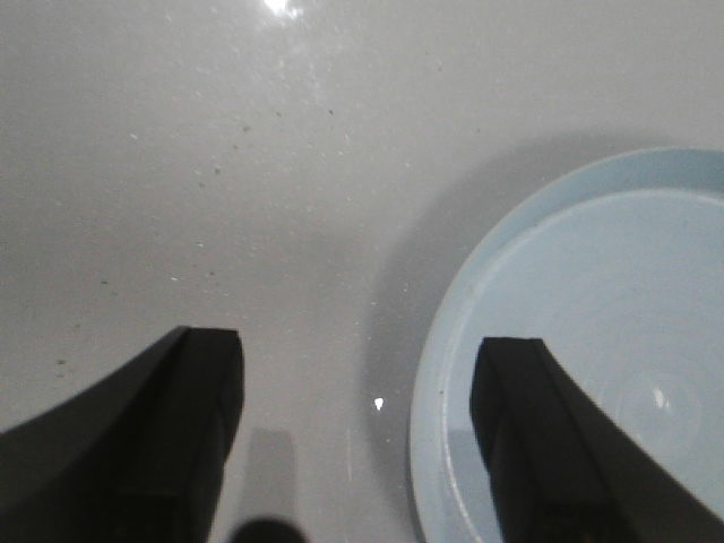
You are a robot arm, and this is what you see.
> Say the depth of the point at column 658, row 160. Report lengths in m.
0.20 m.
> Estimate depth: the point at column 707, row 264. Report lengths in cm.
20 cm.
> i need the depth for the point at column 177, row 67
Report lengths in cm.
19 cm.
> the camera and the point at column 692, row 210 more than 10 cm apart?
Yes.
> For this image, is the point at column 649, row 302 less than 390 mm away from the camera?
Yes.
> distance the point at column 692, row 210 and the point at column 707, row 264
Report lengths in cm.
2 cm.
